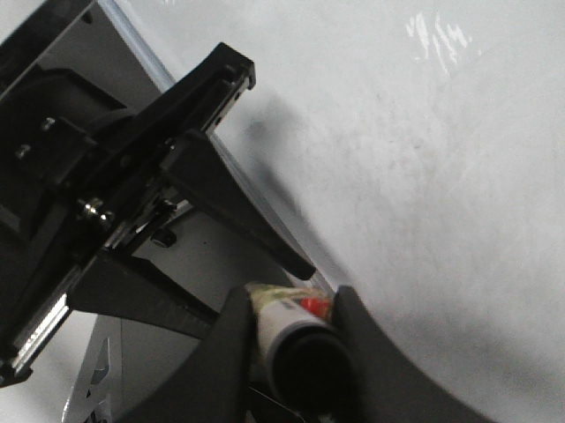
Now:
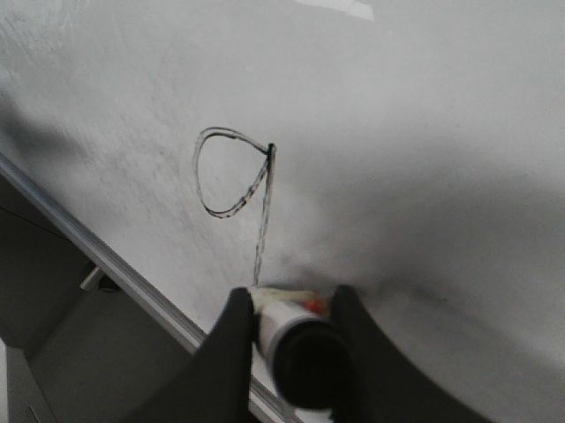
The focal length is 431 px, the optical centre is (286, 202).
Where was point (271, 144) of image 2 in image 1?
out of view
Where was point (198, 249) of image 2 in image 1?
[413, 259]
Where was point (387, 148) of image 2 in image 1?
out of view
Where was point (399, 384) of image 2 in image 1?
on the gripper
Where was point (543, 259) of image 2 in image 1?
out of view
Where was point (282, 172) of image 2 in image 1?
out of view
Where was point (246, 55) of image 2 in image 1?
out of view
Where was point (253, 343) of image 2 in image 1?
on the gripper
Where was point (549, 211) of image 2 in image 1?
out of view
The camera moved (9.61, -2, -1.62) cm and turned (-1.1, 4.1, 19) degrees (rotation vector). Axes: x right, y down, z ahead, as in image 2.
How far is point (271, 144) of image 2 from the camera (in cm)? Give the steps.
Same point in image 1: out of view, so can't triangulate
Depth ≈ 17.1 cm
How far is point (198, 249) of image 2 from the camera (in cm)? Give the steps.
Same point in image 1: (413, 259)
Lens distortion: small
With the camera's turn undone = (413, 259) rotated by (1.1, -4.1, -19) degrees = (390, 211)
Shift in x = 390 - 198 = 192 px
Pixels from centre = 390 - 286 = 104 px
Depth = (focal length × move right - pixels from centre × move ahead) / shift = (431 × 9.61 - 104 × (-1.62)) / 192 = (4141.91 - (-168.48)) / 192 = 4310.39 / 192 = 22.4 cm
